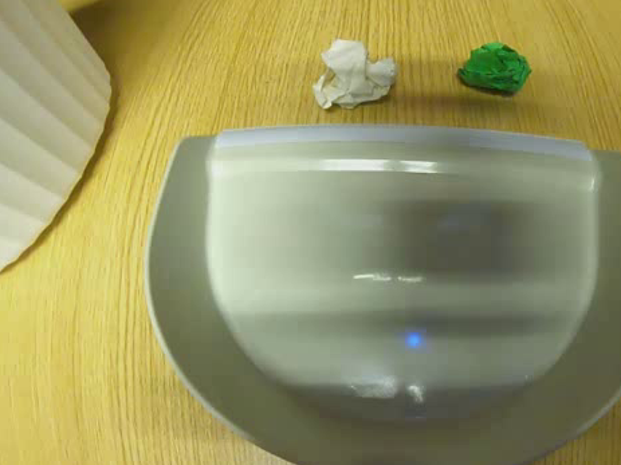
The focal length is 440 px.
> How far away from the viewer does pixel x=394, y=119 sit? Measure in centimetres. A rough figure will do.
Measured from the camera, pixel x=394, y=119 is 22 cm away.
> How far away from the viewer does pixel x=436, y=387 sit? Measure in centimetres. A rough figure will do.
Measured from the camera, pixel x=436, y=387 is 15 cm away.
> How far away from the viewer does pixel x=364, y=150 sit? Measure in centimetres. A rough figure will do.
Measured from the camera, pixel x=364, y=150 is 17 cm away.
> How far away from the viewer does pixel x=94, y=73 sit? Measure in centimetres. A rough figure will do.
Measured from the camera, pixel x=94, y=73 is 22 cm away.
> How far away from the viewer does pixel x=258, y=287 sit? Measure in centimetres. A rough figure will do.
Measured from the camera, pixel x=258, y=287 is 17 cm away.
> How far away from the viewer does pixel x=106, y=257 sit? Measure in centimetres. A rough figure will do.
Measured from the camera, pixel x=106, y=257 is 21 cm away.
